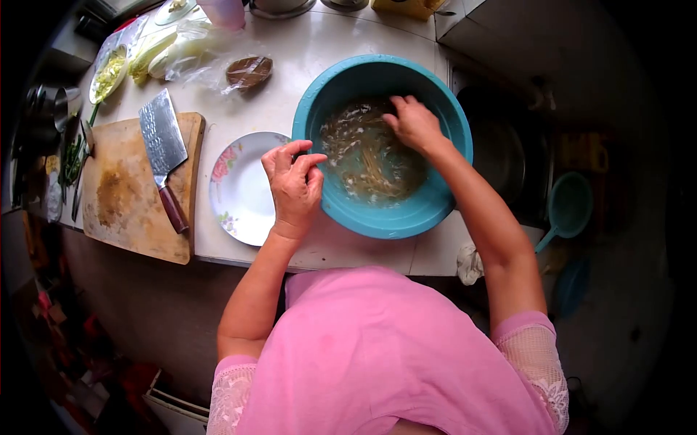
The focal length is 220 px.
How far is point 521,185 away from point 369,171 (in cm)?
64.8

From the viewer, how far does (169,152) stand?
331mm

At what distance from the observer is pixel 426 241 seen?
0.49 metres

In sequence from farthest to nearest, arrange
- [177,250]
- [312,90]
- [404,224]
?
[177,250] > [404,224] > [312,90]

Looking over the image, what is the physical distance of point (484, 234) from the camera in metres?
0.25

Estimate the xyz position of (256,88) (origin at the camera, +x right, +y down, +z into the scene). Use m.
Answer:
(-0.172, -0.276, 0.361)

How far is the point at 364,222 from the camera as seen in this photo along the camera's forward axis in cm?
32.4

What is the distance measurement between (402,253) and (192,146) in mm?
498

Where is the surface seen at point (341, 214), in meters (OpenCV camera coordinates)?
(-0.002, -0.017, 0.316)

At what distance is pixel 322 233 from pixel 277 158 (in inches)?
8.29

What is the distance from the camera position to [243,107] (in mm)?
365

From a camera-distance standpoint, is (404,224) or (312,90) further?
(404,224)

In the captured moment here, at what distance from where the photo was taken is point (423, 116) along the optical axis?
0.30 metres

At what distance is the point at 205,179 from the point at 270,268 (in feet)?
0.83

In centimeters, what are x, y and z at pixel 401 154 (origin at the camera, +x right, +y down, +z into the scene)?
(11.4, -14.2, 41.1)

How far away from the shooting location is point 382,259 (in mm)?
492

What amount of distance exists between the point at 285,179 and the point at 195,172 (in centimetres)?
25.4

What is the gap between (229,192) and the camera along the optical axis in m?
0.38

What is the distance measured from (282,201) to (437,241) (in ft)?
1.23

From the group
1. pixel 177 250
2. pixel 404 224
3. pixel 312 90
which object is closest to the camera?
pixel 312 90

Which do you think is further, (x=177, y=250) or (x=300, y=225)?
(x=177, y=250)

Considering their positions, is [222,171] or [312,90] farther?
[222,171]

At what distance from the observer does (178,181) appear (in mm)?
351
